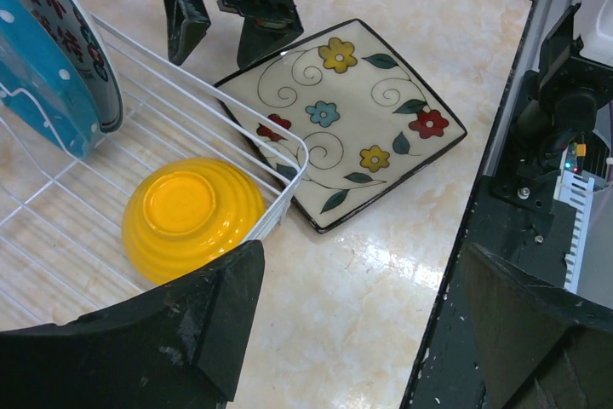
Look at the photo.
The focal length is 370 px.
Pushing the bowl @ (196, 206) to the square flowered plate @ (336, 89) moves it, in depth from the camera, farther
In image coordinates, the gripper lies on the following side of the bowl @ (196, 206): right.
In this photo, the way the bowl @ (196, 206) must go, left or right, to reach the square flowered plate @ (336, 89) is right.
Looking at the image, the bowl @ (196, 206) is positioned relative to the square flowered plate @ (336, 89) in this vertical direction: down.
